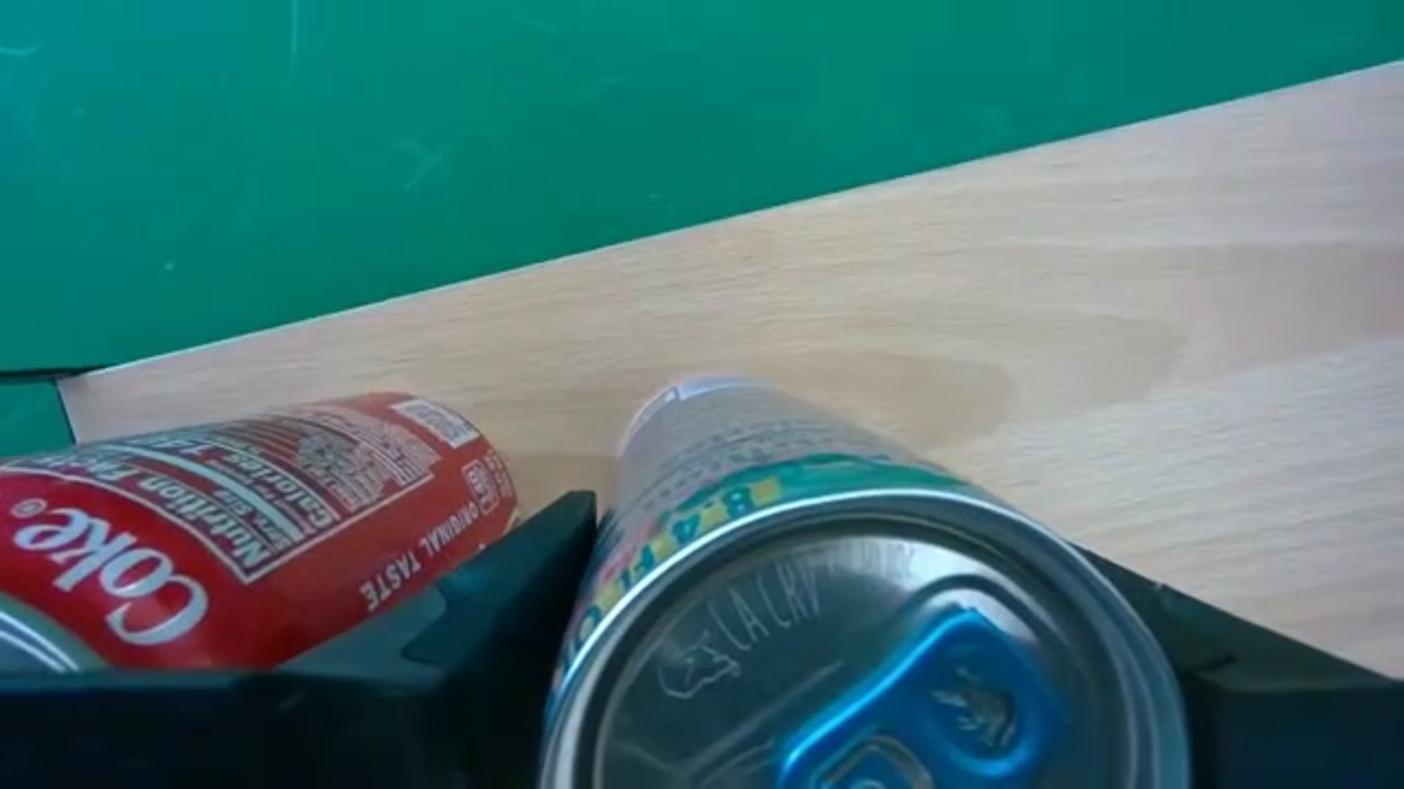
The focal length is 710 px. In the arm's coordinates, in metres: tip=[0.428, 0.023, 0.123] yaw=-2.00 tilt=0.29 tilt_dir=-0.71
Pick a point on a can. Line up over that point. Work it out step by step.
Can: pixel (845, 632)
Spot straight below the gripper: (773, 524)
Error right in the picture ≈ -0.001 m
Error up in the picture ≈ 0.002 m
Picture right, in the arm's axes = (cos(yaw), sin(yaw)) = (cos(-2.00), sin(-2.00)) = (-0.416, -0.909)
Picture up, in the arm's axes = (-sin(yaw), cos(yaw)) = (0.909, -0.416)
Move = error right × picture right + error up × picture up = -0.001 × (-0.416, -0.909) + 0.002 × (0.909, -0.416) = (0.002, 0.000) m
New position = tip + move = (0.428, 0.023) + (0.002, 0.000) = (0.430, 0.023) m
Distance to move = √(0.002² + 0.000²) = 0.002 m
Already lined up (within 0.02 m)? 0.002 < 0.02, so yes
